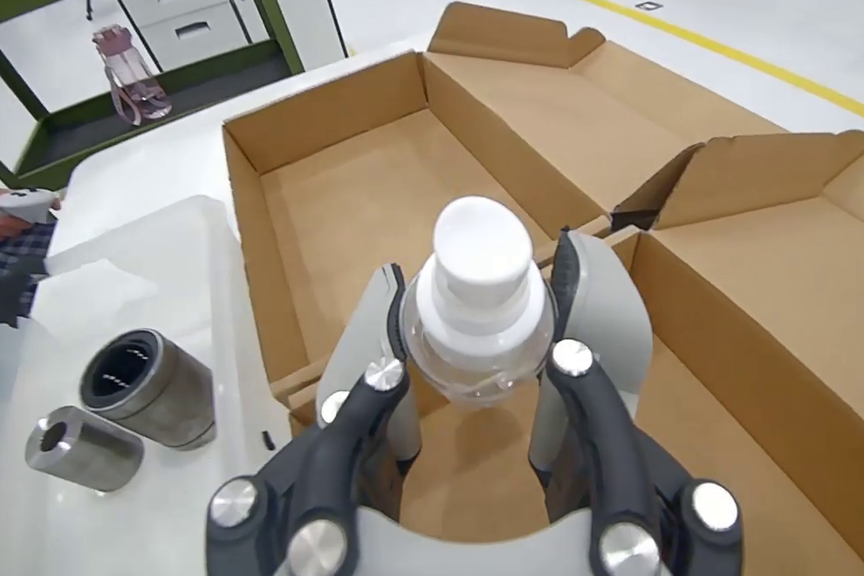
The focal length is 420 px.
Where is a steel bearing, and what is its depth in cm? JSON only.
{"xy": [149, 390], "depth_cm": 22.1}
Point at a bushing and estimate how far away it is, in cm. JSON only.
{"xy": [82, 449], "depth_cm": 22.9}
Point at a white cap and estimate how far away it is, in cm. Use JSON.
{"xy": [481, 313], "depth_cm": 9.0}
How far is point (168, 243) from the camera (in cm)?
27.6
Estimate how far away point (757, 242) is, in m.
0.25
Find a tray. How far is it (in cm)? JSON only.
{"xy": [167, 232], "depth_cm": 27.1}
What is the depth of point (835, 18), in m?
1.96
